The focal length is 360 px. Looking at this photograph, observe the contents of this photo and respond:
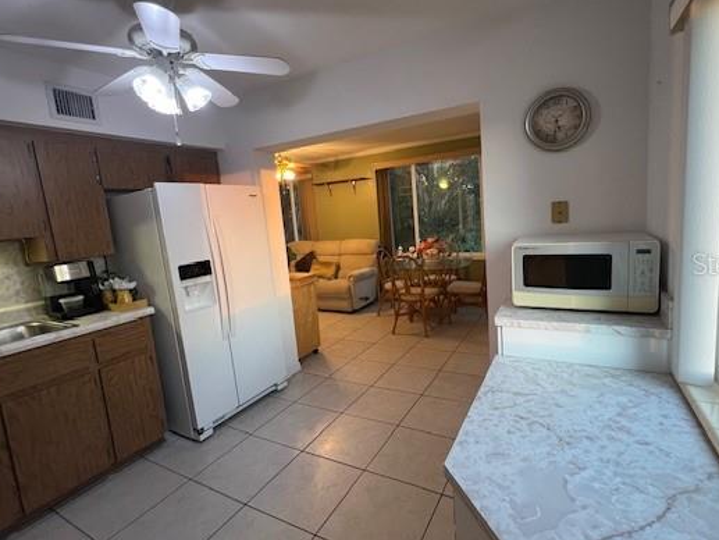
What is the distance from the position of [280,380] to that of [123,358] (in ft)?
3.76

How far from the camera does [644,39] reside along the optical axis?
1.62 metres

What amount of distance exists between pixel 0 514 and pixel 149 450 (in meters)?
0.69

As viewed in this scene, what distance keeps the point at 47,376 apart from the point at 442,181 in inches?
188

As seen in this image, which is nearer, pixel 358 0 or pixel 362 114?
pixel 358 0

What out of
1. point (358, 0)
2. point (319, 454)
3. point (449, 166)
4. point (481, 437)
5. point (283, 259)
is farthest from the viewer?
point (449, 166)

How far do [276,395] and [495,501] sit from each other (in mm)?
2414

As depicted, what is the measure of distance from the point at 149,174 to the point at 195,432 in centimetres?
183

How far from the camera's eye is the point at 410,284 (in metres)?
4.11

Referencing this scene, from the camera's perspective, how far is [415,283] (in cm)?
408

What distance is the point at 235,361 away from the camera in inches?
105

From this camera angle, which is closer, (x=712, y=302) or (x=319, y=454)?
(x=712, y=302)

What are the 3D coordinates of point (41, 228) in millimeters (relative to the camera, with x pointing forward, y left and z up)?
(2167, 1814, 239)

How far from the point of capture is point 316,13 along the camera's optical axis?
6.01ft

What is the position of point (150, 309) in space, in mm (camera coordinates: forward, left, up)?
(2333, 1292, -243)

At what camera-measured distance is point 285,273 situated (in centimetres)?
320

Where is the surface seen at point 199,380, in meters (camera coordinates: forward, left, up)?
(2.43, 1.03, -0.72)

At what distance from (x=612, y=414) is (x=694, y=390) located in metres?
0.29

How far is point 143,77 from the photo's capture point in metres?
1.59

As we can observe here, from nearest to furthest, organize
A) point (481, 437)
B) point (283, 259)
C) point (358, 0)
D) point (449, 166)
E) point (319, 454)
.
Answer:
point (481, 437) → point (358, 0) → point (319, 454) → point (283, 259) → point (449, 166)

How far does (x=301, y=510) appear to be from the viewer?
5.84 feet

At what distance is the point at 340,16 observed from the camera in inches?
73.5

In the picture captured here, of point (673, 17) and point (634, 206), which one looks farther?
point (634, 206)
